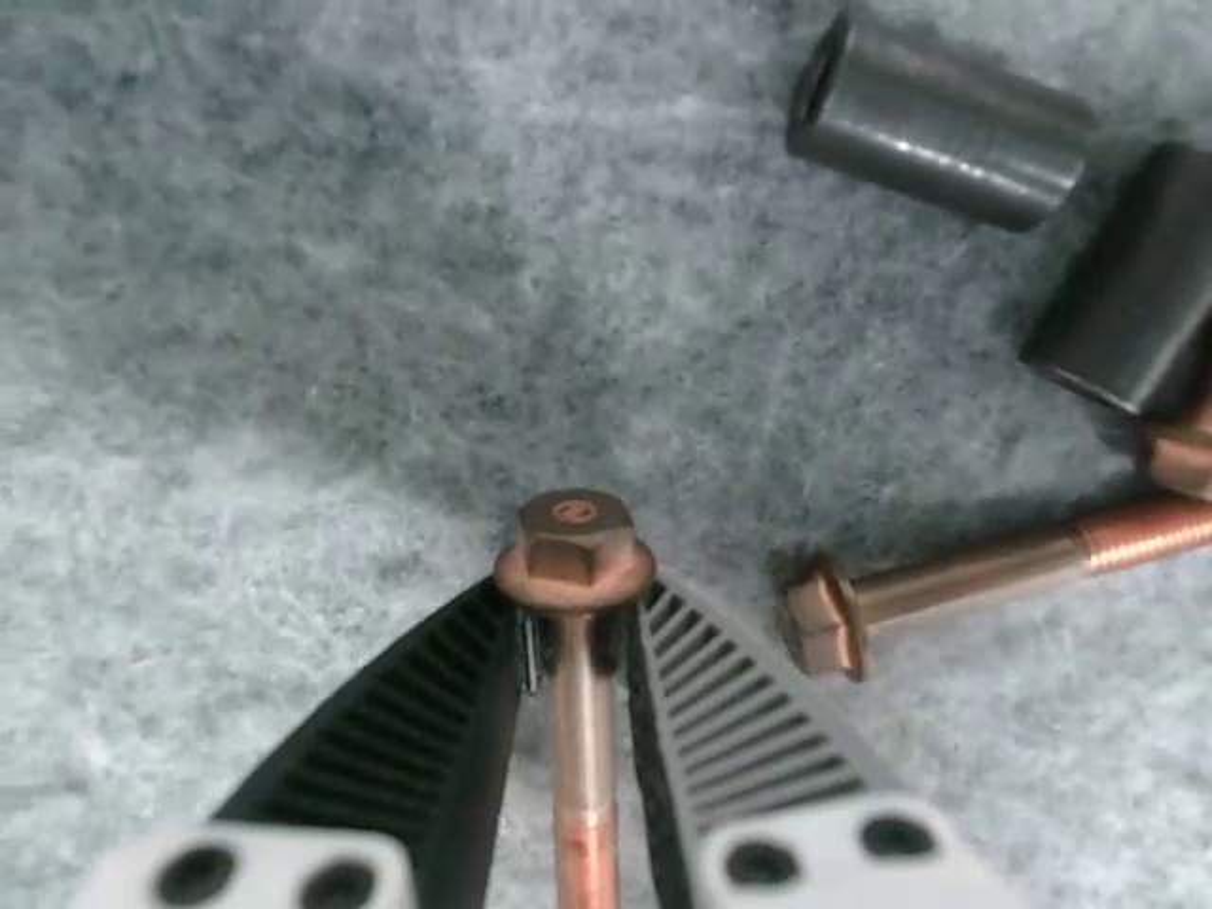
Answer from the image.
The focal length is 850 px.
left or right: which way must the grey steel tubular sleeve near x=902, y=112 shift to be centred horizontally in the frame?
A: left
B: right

A

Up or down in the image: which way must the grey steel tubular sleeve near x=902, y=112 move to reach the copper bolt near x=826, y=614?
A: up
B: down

B

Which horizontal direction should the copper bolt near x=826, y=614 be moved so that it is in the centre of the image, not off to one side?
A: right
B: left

B

